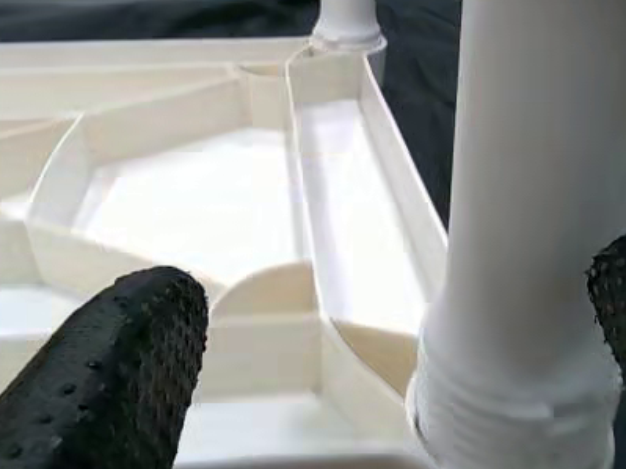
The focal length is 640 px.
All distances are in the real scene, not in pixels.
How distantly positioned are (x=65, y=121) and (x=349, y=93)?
0.589ft

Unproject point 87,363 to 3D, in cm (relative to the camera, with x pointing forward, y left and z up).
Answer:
(7.1, 2.5, -1.4)

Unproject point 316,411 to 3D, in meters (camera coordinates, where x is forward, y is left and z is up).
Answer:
(0.186, -0.001, -0.052)

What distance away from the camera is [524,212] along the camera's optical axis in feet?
0.370

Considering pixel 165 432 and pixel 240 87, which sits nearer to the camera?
pixel 165 432

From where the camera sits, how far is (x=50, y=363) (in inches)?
2.81

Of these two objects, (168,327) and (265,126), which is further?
(265,126)

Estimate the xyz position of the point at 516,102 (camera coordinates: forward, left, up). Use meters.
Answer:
(0.105, -0.035, 0.022)

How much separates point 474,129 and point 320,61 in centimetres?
30.6

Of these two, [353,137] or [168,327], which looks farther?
[353,137]

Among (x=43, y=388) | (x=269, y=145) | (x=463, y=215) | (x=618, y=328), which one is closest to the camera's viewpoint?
(x=43, y=388)

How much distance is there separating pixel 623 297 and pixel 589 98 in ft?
0.111

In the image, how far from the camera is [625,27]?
0.094m

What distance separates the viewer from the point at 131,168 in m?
0.346

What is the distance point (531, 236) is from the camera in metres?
0.114

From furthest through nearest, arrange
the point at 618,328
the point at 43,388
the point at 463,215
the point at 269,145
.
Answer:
the point at 269,145 > the point at 463,215 > the point at 618,328 > the point at 43,388

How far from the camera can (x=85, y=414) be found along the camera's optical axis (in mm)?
65

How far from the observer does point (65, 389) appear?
0.068 metres

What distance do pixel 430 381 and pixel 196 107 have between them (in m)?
0.263

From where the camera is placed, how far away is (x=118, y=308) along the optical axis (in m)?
0.082

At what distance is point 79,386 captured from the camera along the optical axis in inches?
2.68

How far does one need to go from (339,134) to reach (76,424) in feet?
1.083

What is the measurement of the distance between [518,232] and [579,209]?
12 millimetres
